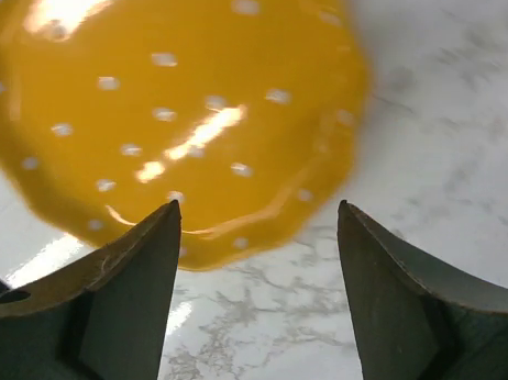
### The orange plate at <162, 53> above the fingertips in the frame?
Yes.

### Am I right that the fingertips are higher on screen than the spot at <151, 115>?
No.

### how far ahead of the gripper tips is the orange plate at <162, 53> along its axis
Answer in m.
0.092m.

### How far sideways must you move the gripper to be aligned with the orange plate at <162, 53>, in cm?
Left: 4.7cm.

